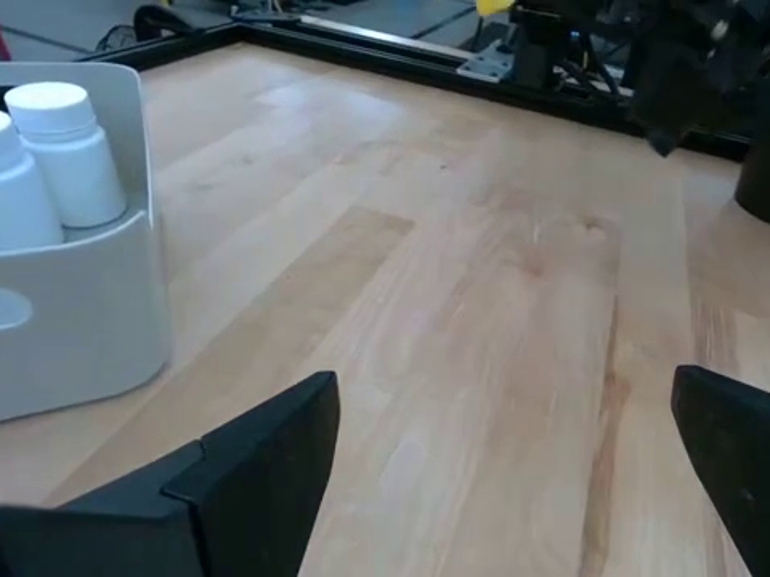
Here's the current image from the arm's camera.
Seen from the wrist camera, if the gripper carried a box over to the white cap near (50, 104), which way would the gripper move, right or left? left
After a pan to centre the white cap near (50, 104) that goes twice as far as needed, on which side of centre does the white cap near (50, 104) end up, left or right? right
